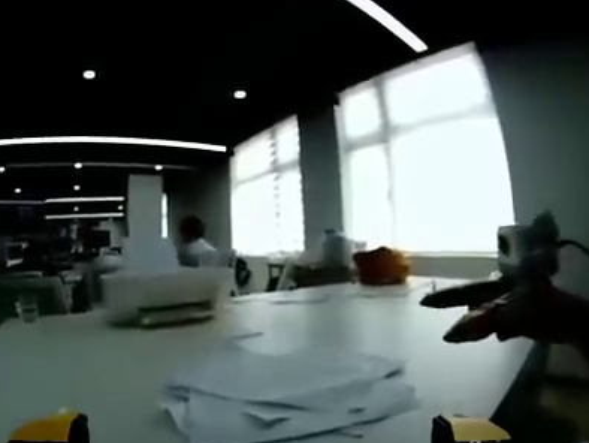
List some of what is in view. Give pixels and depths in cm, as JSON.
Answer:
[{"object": "white printer", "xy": [166, 292], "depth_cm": 89.2}, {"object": "papers", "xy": [286, 400], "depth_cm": 35.8}, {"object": "white table", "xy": [76, 362], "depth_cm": 44.6}]

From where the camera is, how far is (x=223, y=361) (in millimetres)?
512

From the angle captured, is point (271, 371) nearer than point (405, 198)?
Yes

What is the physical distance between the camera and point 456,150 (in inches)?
92.90

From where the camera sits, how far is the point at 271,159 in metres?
4.438

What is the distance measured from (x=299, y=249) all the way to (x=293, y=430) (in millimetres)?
3648

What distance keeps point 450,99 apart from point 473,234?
1156 millimetres

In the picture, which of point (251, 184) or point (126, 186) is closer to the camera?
point (251, 184)

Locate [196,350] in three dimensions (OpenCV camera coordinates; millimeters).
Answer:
(-199, 262, 582)

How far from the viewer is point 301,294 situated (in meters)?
1.391

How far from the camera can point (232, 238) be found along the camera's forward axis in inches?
207.19

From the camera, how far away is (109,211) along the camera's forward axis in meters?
5.225

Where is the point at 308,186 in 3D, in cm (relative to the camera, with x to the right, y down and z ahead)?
(17.1, -41.6, 371.0)

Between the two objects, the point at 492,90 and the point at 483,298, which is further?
the point at 492,90

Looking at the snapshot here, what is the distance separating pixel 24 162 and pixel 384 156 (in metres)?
5.436

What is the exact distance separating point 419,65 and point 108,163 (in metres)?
5.075

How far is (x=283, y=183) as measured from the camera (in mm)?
4226

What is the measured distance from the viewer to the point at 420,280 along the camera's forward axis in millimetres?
1755
